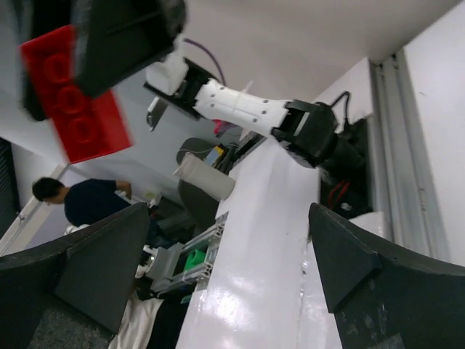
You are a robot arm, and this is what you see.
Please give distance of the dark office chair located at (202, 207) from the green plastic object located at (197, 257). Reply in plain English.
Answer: Going straight from the dark office chair located at (202, 207) to the green plastic object located at (197, 257) covers 115.3 cm.
